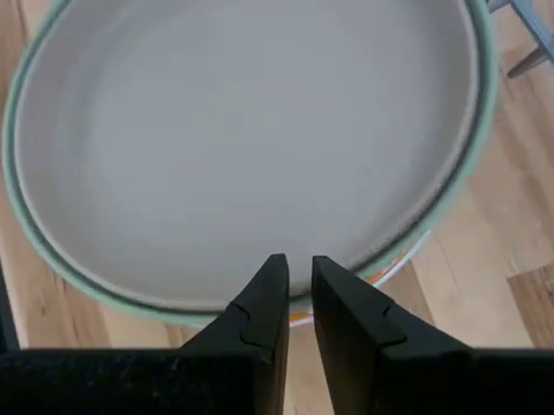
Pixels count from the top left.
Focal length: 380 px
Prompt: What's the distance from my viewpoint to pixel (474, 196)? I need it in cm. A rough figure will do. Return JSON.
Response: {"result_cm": 21}

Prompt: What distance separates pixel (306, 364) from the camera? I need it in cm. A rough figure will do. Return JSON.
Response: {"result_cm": 20}

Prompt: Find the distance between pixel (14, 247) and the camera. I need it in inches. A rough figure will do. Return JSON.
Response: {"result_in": 8}

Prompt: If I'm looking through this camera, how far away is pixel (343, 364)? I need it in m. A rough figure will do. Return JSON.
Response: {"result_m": 0.08}

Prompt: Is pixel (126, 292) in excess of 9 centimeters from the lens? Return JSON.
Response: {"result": true}

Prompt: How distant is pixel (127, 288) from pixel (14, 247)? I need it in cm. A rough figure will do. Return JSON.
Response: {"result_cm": 11}

